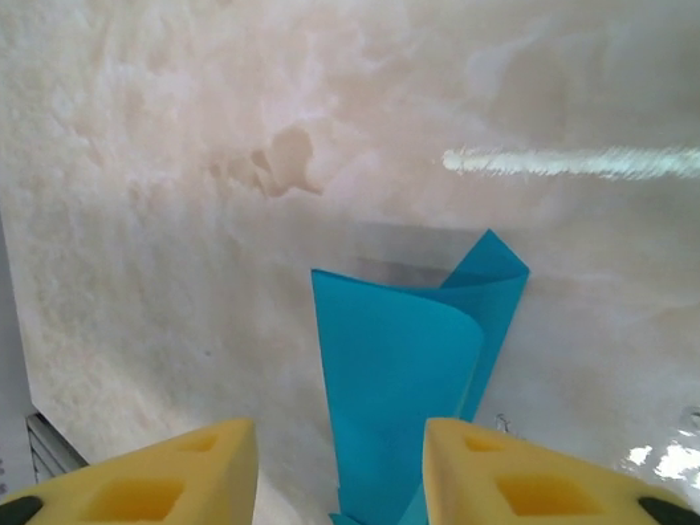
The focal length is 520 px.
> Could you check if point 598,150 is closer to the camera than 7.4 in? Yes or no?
yes
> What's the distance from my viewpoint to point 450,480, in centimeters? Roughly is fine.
About 7 cm.
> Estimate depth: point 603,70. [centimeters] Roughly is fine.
The camera is 12 cm from point 603,70.
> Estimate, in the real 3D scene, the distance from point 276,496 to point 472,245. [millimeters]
Straight line: 177 mm.
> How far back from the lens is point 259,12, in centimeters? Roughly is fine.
Approximately 21 cm.
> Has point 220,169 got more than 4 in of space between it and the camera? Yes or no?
yes
